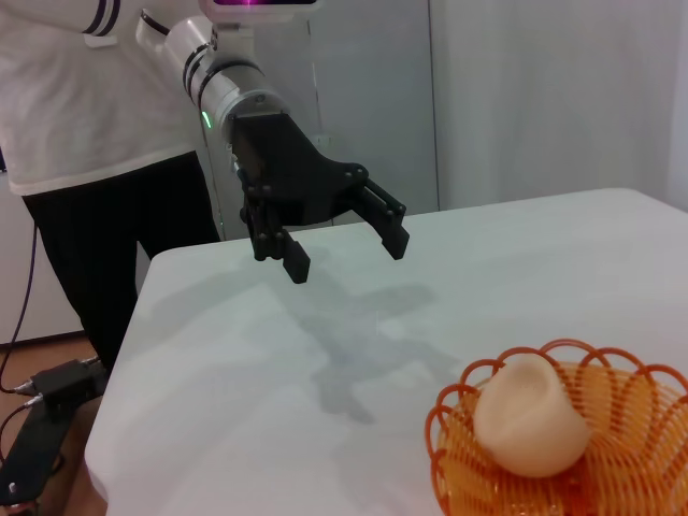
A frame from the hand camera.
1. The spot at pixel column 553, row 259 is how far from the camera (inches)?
Approx. 26.8in.
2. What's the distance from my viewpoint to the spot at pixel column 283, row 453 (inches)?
Approx. 16.7in.
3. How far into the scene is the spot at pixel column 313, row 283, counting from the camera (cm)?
Approx. 66.9cm.
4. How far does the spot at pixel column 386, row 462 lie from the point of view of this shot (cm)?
Approx. 40.7cm.
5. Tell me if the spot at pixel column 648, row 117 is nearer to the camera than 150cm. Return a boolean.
True
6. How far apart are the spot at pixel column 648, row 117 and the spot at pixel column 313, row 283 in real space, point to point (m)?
Approx. 0.711m.
